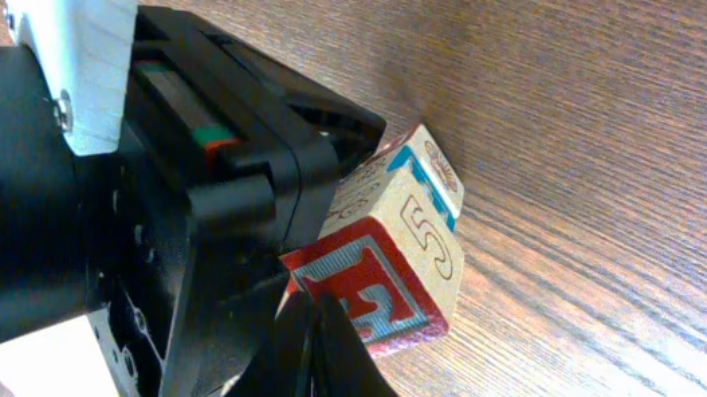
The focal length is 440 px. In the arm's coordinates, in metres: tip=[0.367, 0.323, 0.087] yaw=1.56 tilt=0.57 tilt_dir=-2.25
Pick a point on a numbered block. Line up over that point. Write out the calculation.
Numbered block: at (384, 258)
Going straight down, the gripper lands at: (416, 221)
Gap right in the image ≈ 0.013 m (measured parallel to the ground, though from here the point appears left of the landing spot)
Gap up in the image ≈ 0.011 m (measured parallel to the ground, though from here the point appears below the landing spot)
Image right, in the arm's axes = (cos(yaw), sin(yaw)) = (cos(1.56), sin(1.56)) = (0.011, 1.000)
Image up, in the arm's axes = (-sin(yaw), cos(yaw)) = (-1.000, 0.011)
Move = gap right × image right + gap up × image up = 0.013 × (0.011, 1.000) + 0.011 × (-1.000, 0.011) = (-0.011, 0.013) m
New position = tip + move = (0.367, 0.323) + (-0.011, 0.013) = (0.356, 0.336) m
Length of the move = √((-0.011)² + 0.013²) = 0.017 m
Lined up before the move (within 0.02 m)? 0.017 < 0.02, so yes
